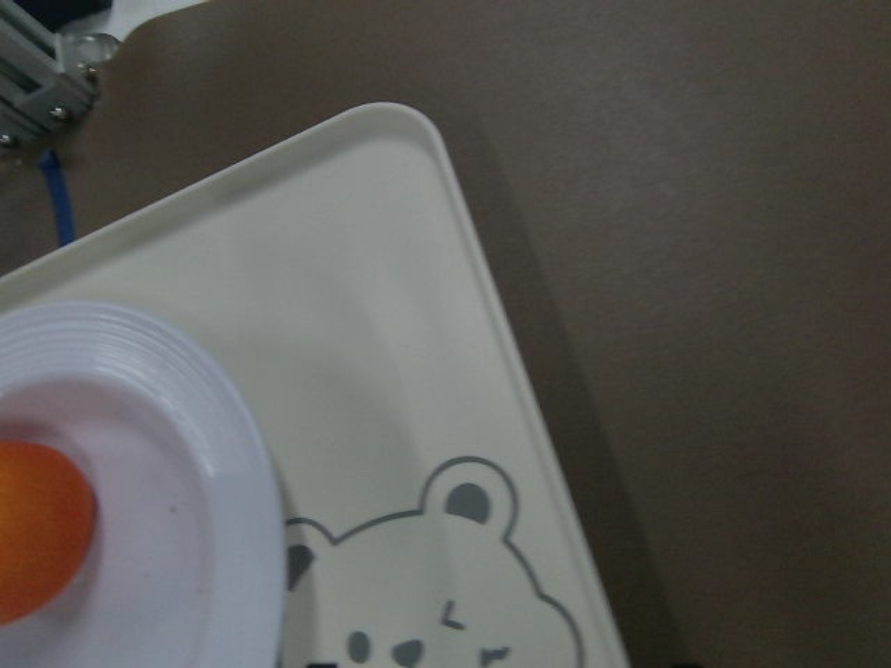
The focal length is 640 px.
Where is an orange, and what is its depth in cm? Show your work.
Location: (34, 542)
Edge pixels: (48, 448), (48, 601)
Apparent size = 601 - 448 = 153 px
Real size ≈ 6.1 cm
Depth = focal length × real size / apparent size = 640 × 6.1 / 153 = 25.5 cm
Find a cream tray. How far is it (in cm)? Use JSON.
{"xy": [347, 279], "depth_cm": 27.2}
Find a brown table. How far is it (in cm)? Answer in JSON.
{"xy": [696, 279], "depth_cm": 22.9}
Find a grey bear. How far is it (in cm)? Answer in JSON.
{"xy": [446, 583], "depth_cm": 22.7}
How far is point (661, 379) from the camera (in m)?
0.224
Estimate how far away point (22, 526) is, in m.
0.245
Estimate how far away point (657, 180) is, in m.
0.243
